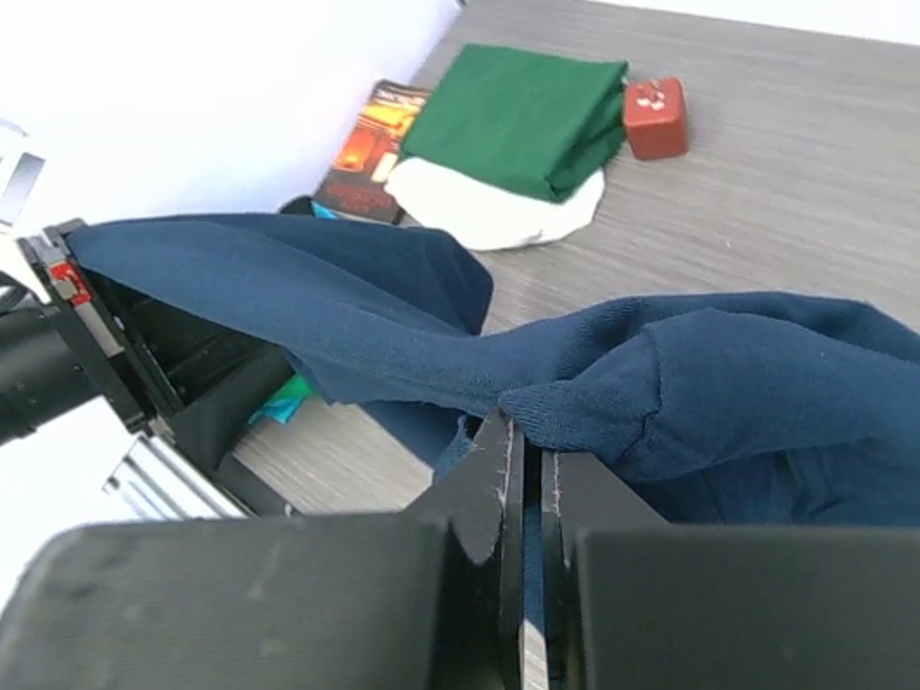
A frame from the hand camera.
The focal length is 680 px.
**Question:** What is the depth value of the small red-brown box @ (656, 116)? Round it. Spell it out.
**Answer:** sixty-six centimetres

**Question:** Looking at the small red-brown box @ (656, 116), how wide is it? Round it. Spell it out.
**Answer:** six centimetres

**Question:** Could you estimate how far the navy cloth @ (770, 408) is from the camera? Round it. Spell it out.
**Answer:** thirteen centimetres

